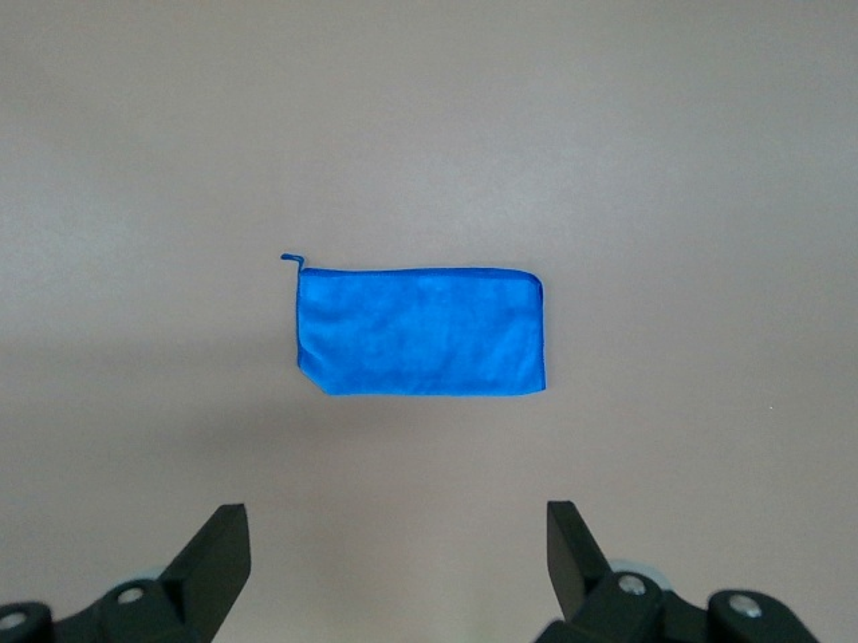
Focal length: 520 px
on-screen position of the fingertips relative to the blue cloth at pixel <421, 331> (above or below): below
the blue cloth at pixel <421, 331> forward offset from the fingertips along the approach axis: 0.438 metres
